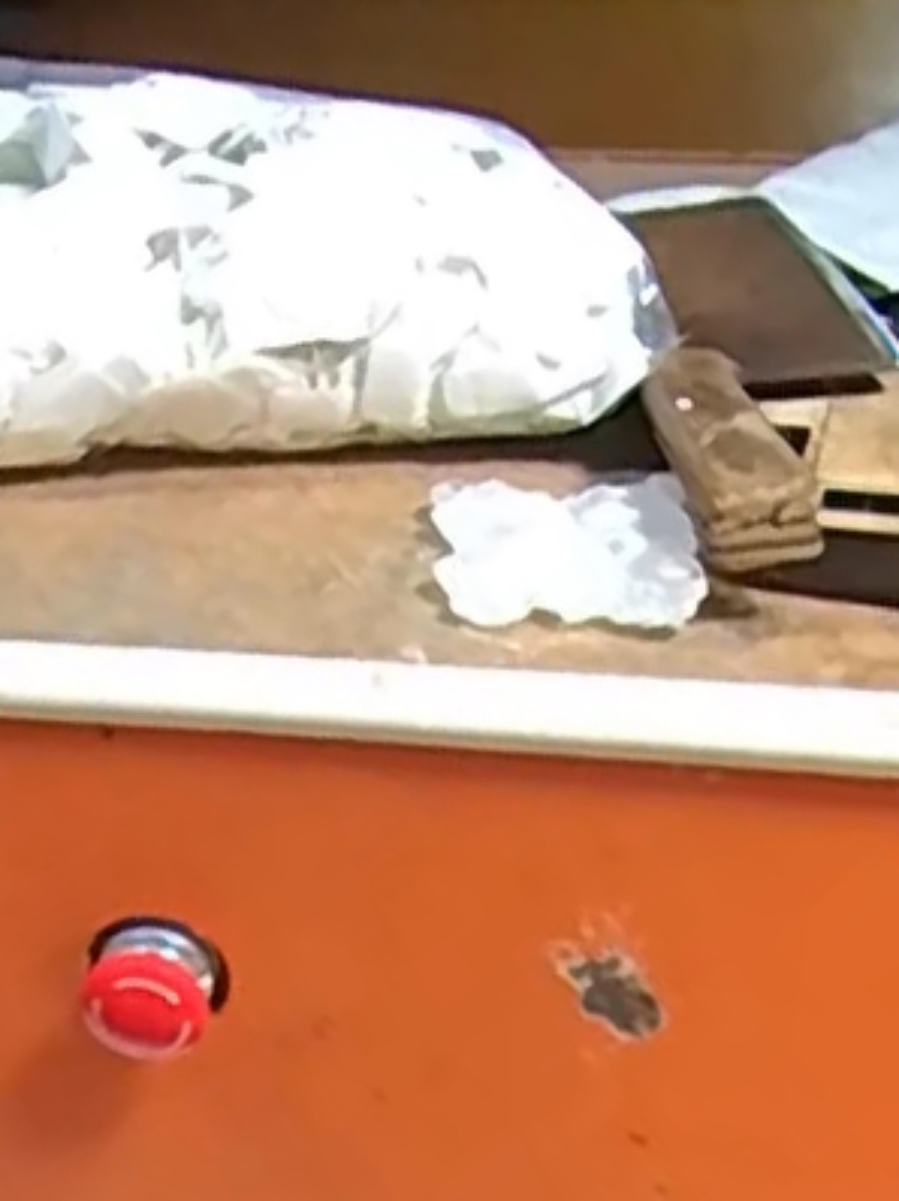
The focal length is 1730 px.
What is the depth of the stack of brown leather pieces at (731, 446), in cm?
51.7
